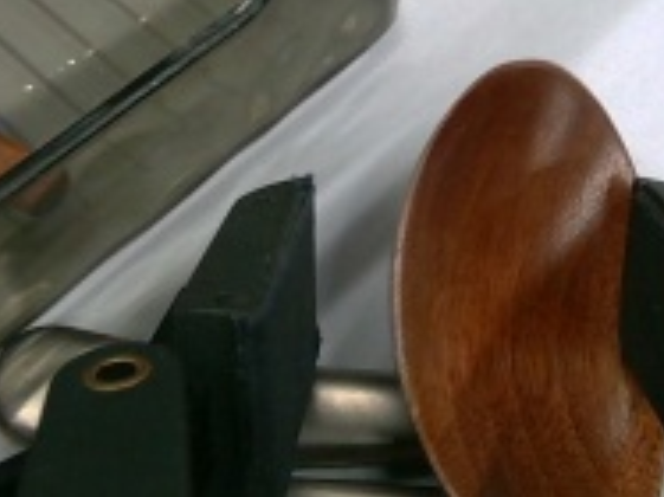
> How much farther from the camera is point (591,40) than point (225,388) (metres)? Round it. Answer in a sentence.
Taking point (225,388) as the reference, point (591,40) is farther away by 0.08 meters.
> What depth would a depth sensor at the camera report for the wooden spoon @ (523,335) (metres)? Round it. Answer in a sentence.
The camera's distance to the wooden spoon @ (523,335) comes out to 0.09 meters.
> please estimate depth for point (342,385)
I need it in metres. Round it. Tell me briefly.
Point (342,385) is at a depth of 0.11 meters.
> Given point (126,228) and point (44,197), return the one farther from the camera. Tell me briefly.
For point (126,228) versus point (44,197), the deeper object is point (126,228).
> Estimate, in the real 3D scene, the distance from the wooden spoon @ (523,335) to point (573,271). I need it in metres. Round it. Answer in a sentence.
Measured point to point, the wooden spoon @ (523,335) and point (573,271) are 0.01 meters apart.
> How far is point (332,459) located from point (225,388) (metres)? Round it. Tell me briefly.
From point (332,459) to point (225,388) it is 0.05 meters.
